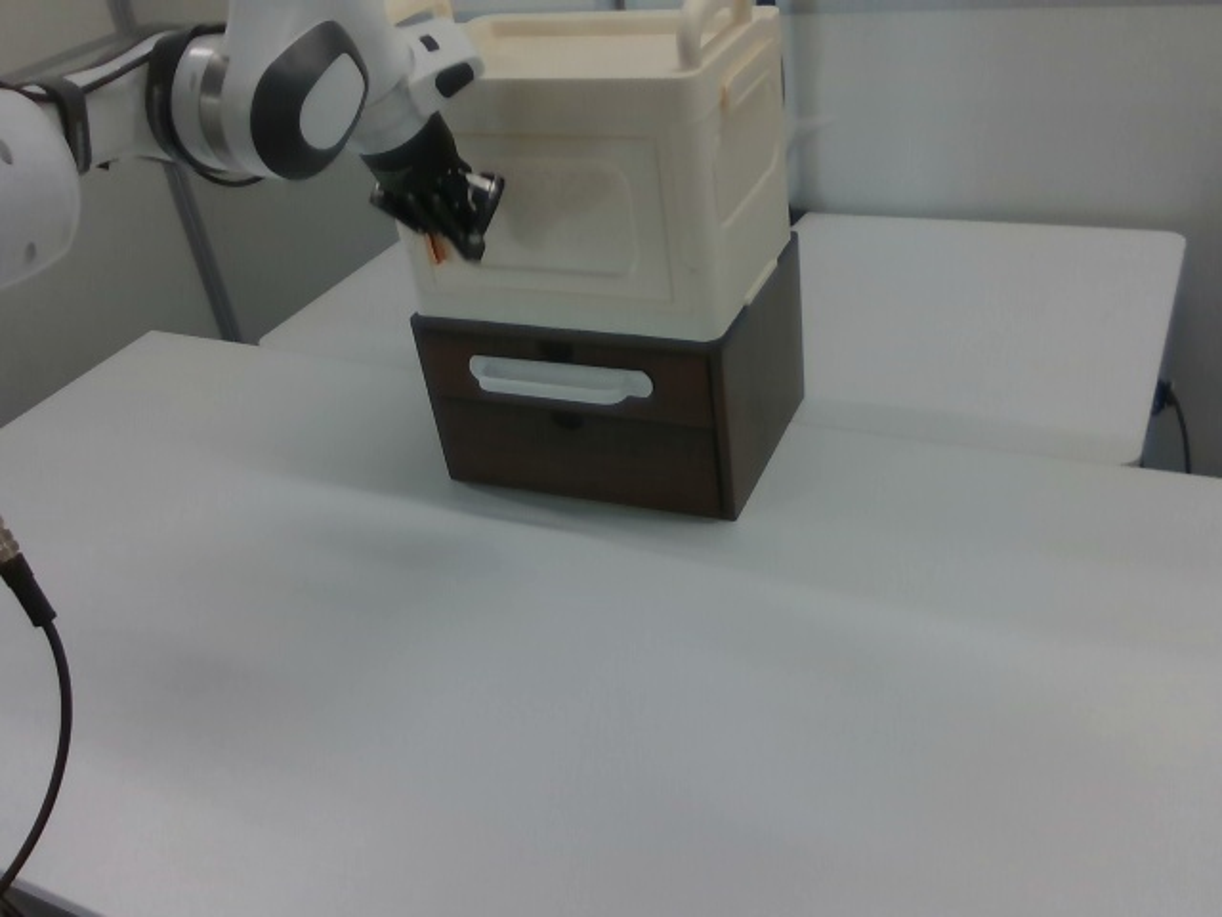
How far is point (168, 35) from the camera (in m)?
0.835
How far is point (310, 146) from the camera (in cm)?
80.7
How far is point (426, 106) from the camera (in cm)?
91.2
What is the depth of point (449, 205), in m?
1.012
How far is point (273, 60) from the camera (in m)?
0.783
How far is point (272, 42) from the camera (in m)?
0.785
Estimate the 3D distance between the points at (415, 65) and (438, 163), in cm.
8.5
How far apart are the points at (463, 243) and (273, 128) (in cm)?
29.8
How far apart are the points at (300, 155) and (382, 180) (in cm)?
16.2
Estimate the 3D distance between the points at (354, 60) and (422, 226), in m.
0.248
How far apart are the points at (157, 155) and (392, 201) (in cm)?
23.4
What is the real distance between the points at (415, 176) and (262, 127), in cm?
18.7
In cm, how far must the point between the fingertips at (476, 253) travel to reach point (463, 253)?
1.8
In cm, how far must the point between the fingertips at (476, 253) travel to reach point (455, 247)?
2.7
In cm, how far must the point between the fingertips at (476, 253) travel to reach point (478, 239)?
3.1
